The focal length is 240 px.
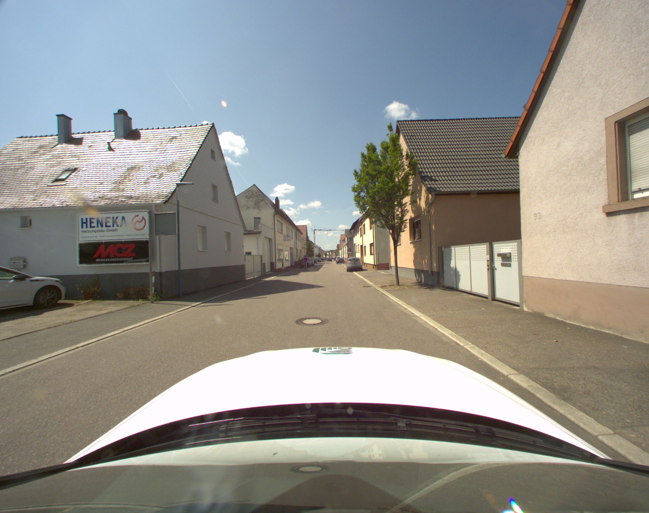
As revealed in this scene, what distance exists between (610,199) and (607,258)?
3.28 ft

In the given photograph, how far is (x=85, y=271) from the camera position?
398 inches

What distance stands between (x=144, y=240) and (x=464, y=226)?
13540 millimetres

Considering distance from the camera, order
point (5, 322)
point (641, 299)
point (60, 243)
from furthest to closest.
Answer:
point (60, 243)
point (5, 322)
point (641, 299)

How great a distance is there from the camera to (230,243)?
16.1m

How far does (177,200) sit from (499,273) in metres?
12.3

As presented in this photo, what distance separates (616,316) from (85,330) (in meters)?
10.6

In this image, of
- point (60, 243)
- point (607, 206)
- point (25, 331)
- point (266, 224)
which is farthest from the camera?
point (266, 224)

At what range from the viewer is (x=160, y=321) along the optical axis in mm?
6570

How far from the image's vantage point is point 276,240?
29160 mm

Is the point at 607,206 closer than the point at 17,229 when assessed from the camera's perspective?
Yes

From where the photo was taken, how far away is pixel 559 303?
16.9 ft

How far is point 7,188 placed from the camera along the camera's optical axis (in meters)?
11.6

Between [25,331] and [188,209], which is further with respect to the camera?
[188,209]

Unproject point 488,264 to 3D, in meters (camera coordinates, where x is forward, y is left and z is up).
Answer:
(7.38, -4.85, -0.27)

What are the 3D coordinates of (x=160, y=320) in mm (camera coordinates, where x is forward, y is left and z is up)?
(6616, 4584, -1753)

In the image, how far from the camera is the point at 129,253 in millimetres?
9793

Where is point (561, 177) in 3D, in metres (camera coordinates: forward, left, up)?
(4.96, -4.75, 1.56)

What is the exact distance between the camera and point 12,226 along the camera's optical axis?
34.1 feet

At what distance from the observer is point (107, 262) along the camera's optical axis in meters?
9.98

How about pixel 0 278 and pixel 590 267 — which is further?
pixel 0 278

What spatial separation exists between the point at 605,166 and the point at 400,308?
499 cm

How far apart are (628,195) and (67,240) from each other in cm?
1713
